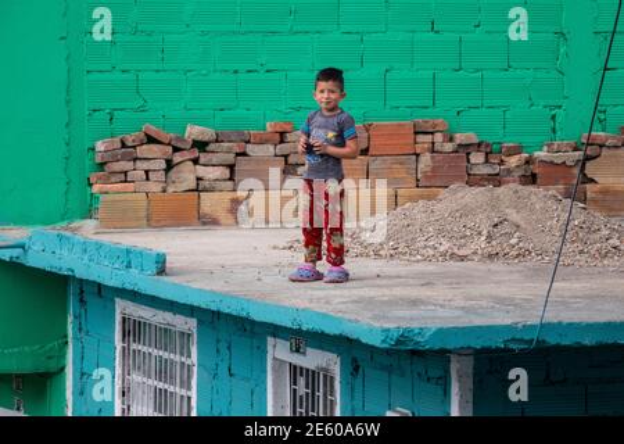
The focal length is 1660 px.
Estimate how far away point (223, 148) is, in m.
16.031
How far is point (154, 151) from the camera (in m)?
15.750
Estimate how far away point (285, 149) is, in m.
16.125
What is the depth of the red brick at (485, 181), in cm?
1629.7
